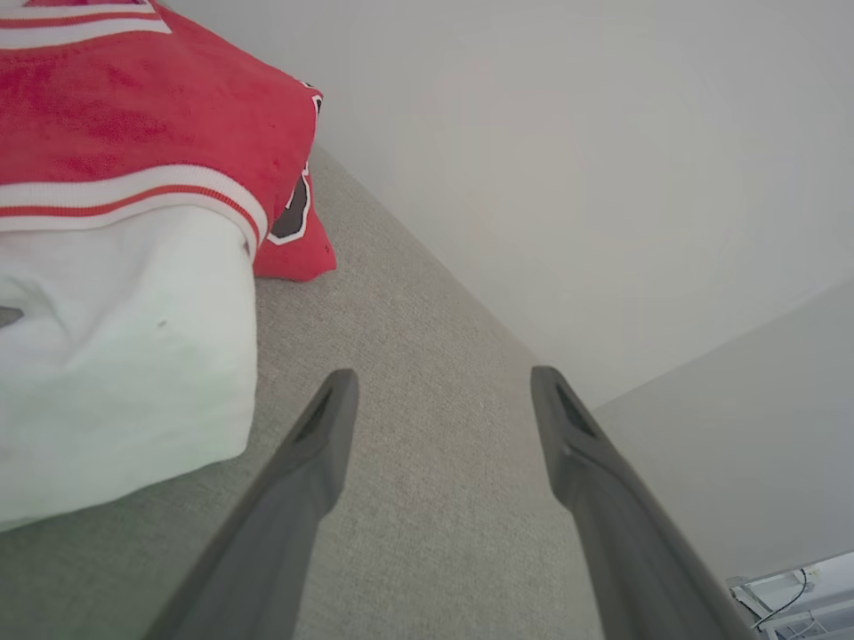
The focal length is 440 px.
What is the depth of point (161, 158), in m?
0.149
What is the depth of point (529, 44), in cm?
45.8
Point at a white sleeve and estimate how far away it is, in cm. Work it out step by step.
Pixel: (106, 374)
Edge pixels: (67, 231), (108, 501)
Span in pixels = √((108 − 67)² + (501 − 231)²) = 273 px
True span ≈ 8.6 cm
Distance from the camera = focal length × true span / span in pixels = 440 × 8.6 / 273 = 13.9 cm
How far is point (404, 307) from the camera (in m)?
0.311
